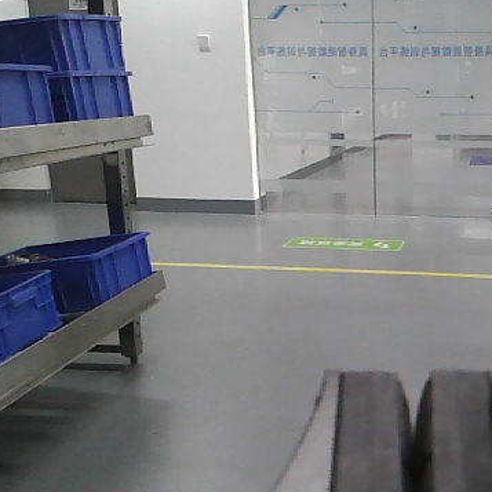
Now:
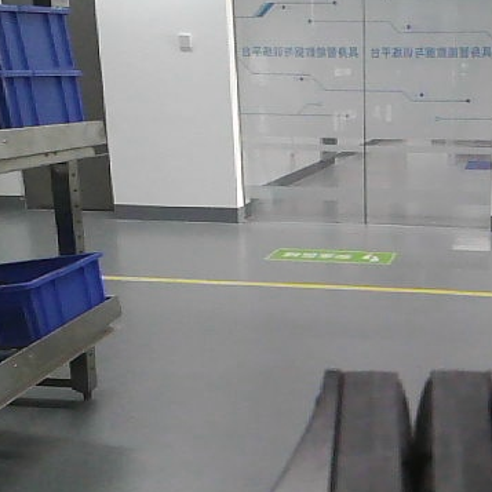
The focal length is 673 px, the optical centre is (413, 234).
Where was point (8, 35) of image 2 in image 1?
[74, 40]
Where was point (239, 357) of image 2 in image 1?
[265, 330]
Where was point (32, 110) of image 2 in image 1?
[94, 105]
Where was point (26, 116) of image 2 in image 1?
[89, 110]
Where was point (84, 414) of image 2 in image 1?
[132, 375]
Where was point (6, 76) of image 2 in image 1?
[73, 75]
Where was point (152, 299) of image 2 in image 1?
[180, 282]
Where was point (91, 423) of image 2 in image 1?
[139, 383]
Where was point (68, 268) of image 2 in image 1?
[123, 243]
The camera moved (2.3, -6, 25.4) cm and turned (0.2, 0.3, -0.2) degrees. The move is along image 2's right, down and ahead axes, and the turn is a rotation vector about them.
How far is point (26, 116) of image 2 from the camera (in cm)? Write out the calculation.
In image 1: (89, 110)
Lens distortion: small
Without the rotation = (89, 110) rotated by (-0.2, -0.3, 0.2) degrees = (85, 111)
Shift in x = 85 - 26 = 59 px
Pixels from centre = 85 - 413 = -328 px
Depth = (focal length * move right - pixels from centre * move ahead) / shift = (673 * 2.3 - (-328) * 25.4) / 59 = (1547.9 - (-8331.2)) / 59 = 9879.1 / 59 = 167.4 cm
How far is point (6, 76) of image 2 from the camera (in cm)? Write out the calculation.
In image 1: (73, 75)
Lens distortion: small
Without the rotation = (73, 75) rotated by (-0.2, -0.3, 0.2) degrees = (69, 76)
Shift in x = 69 - 6 = 63 px
Pixels from centre = 69 - 413 = -344 px
Depth = (focal length * move right - pixels from centre * move ahead) / shift = (673 * 2.3 - (-344) * 25.4) / 63 = (1547.9 - (-8737.6)) / 63 = 10285.5 / 63 = 163.3 cm
